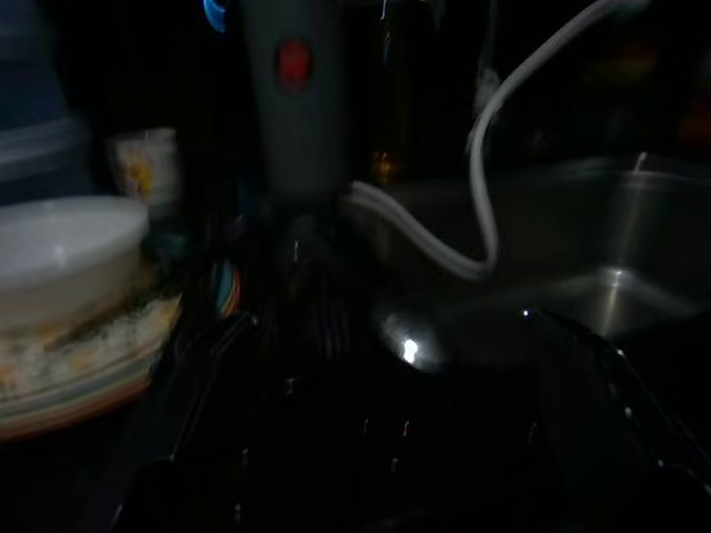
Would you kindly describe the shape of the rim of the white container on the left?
The rim is rounded.
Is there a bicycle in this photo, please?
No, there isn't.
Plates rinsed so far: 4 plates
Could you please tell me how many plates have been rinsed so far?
4 plates
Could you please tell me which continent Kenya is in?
Kenya is in Africa.
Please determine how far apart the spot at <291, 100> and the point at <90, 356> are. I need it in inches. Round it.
14 inches
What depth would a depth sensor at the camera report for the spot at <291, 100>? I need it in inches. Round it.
20 inches
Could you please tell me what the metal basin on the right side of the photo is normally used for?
It is a sink, normally used for washing things such as dishes.
